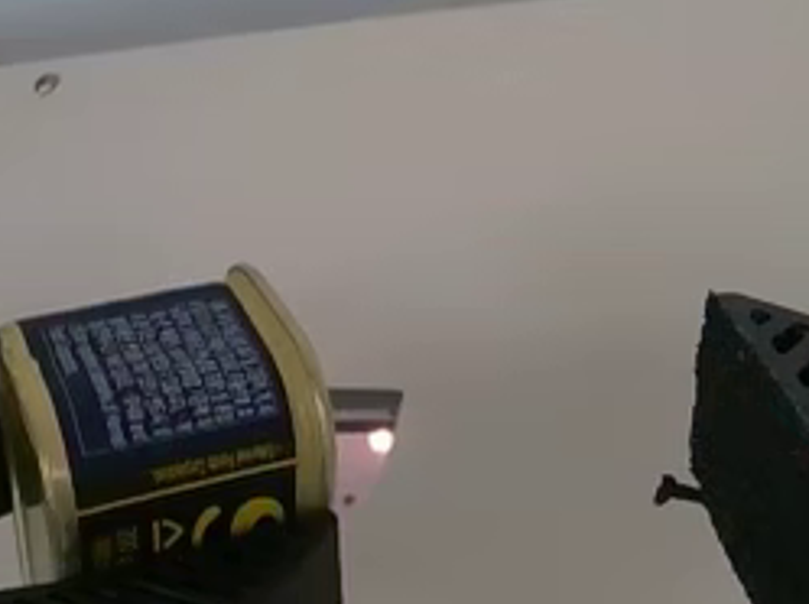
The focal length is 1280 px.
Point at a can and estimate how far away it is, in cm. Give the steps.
Position in the image: (164, 417)
Edge pixels: (132, 299), (193, 549)
Span in pixels = √((193 − 132)² + (549 − 299)²) = 257 px
Actual span ≈ 4.6 cm
Distance = focal length × actual span ÷ span in pixels = 1280 × 4.6 ÷ 257 = 22.9 cm
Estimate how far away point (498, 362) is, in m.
0.445
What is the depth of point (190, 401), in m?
0.214
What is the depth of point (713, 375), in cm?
11.9
